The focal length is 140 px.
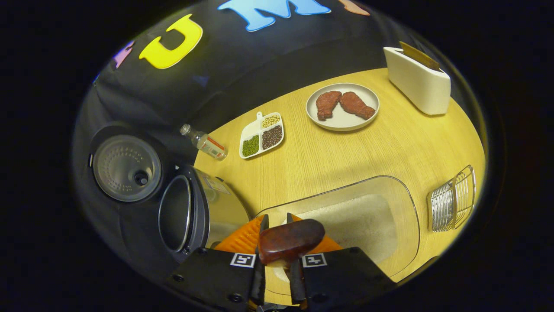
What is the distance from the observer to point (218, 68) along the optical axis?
0.382 m

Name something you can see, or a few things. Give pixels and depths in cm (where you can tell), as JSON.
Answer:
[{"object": "cooker", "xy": [194, 212], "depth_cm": 18.6}, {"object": "clear rice container", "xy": [391, 190]}, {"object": "dark wooden spoon", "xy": [291, 240], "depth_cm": 6.3}, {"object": "small bottle", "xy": [207, 144], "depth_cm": 41.6}, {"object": "wooden table", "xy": [346, 151], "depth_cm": 27.5}, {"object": "metal rack", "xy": [450, 199]}]

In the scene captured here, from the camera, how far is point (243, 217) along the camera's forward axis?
0.247 m

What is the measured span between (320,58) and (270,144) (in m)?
0.442

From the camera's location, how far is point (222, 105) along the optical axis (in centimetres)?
54.2

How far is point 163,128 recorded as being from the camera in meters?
0.551

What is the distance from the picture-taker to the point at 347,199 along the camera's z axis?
222 millimetres

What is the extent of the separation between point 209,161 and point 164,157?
0.788 ft

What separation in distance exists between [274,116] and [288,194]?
281 millimetres

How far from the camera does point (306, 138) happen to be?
34.8 centimetres

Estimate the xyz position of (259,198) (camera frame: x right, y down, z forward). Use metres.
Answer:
(-0.047, 0.110, 0.334)

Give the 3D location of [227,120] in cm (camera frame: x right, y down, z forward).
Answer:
(-24.7, -21.4, 62.6)

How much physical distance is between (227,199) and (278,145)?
0.212m

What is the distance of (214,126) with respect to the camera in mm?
639

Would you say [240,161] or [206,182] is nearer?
[206,182]

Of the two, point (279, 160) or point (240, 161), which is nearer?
point (279, 160)

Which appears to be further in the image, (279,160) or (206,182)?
(279,160)

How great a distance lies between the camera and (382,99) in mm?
272
